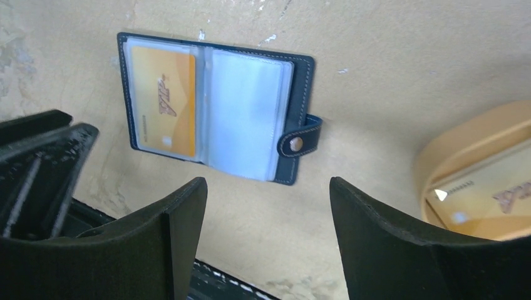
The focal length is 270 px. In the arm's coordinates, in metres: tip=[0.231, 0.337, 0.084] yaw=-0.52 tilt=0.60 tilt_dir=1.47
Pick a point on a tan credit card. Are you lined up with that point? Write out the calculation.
Tan credit card: pixel (163, 81)
Going straight down, the gripper lands at: (287, 152)
Error right in the image ≈ -0.106 m
Error up in the image ≈ 0.046 m
Image right, in the arm's axes = (cos(yaw), sin(yaw)) = (cos(-0.52), sin(-0.52)) = (0.868, -0.497)
Image up, in the arm's axes = (-sin(yaw), cos(yaw)) = (0.497, 0.868)
Move = error right × image right + error up × image up = -0.106 × (0.868, -0.497) + 0.046 × (0.497, 0.868) = (-0.069, 0.093) m
New position = tip + move = (0.231, 0.337) + (-0.069, 0.093) = (0.162, 0.430) m
Distance to move = √((-0.069)² + 0.093²) = 0.116 m
Lined up (within 0.02 m)? 0.116 ≥ 0.02, so no
